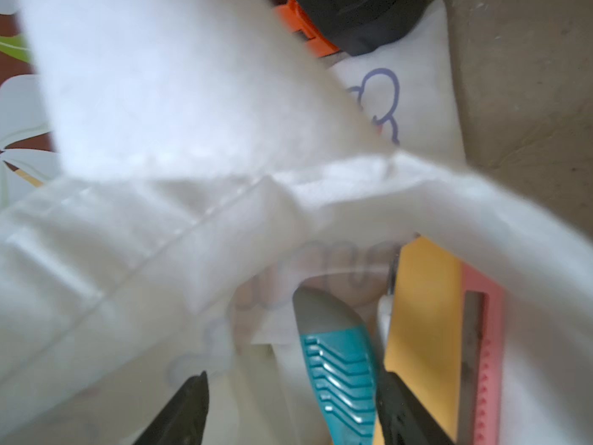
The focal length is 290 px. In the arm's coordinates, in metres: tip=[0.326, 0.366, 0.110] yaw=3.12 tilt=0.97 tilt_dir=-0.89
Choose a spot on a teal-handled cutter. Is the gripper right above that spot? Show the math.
Teal-handled cutter: at (341, 372)
Going straight down, the gripper lands at: (360, 369)
Gap right in the picture ≈ -0.009 m
Gap up in the picture ≈ -0.002 m
Picture right, in the arm's axes = (cos(yaw), sin(yaw)) = (cos(3.12), sin(3.12)) = (-1.000, 0.022)
Picture up, in the arm's axes = (-sin(yaw), cos(yaw)) = (-0.022, -1.000)
Move = gap right * picture right + gap up * picture up = -0.009 * (-1.000, 0.022) + (-0.002) * (-0.022, -1.000) = (0.009, 0.002) m
Target = tip + move = (0.326, 0.366) + (0.009, 0.002) = (0.335, 0.368) m
Distance to move = sqrt(0.009^2 + 0.002^2) = 0.009 m
Lined up (within 0.02 m)? 0.009 < 0.02, so yes
